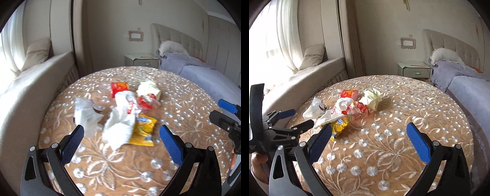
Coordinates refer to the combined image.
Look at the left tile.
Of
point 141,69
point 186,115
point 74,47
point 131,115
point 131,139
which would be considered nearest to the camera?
point 131,139

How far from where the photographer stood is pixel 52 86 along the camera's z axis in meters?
0.360

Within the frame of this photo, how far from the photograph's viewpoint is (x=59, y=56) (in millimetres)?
568

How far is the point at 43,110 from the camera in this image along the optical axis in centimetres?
25.1

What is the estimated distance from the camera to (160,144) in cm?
18.5

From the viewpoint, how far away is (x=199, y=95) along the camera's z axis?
33.3 cm

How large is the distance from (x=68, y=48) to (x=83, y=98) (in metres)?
0.939

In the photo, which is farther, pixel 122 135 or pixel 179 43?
pixel 179 43

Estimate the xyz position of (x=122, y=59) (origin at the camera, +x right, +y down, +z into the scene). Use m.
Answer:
(0.025, -0.701, 1.466)

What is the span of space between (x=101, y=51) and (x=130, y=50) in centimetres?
48.5

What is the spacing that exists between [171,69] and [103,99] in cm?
117.9

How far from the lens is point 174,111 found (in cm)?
26.3

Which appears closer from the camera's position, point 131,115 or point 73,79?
point 131,115

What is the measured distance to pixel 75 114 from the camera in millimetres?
200

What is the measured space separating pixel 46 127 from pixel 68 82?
47.3cm

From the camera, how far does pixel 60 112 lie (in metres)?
0.262

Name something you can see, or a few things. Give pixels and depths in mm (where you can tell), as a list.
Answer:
- yellow snack bag (143, 130): 194 mm
- pale crumpled paper ball (149, 90): 277 mm
- white crumpled tissue (119, 128): 178 mm
- white plastic wrapper (84, 111): 201 mm
- tan embroidered cloth (120, 163): 157 mm
- cushioned window seat (30, 84)

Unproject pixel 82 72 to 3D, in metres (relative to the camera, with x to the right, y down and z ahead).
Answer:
(-0.432, -0.313, 0.938)
